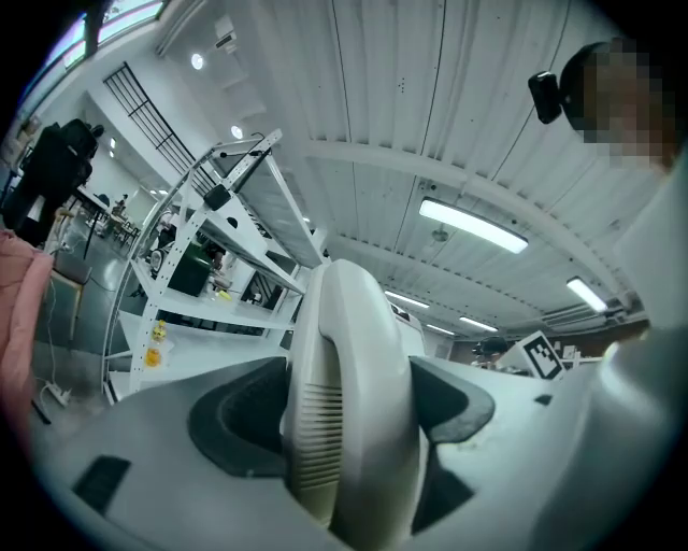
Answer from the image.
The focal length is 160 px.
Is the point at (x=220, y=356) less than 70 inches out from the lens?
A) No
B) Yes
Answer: B)
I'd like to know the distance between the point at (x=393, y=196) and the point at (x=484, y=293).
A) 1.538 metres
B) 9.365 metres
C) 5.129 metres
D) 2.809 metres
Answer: D)
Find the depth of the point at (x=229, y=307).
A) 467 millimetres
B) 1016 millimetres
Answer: B)
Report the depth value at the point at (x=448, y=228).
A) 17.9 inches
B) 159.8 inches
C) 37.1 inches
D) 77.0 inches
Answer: D)
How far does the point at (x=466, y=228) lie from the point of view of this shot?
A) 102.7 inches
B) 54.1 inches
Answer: B)
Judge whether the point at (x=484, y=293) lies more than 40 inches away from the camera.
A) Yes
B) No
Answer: A)
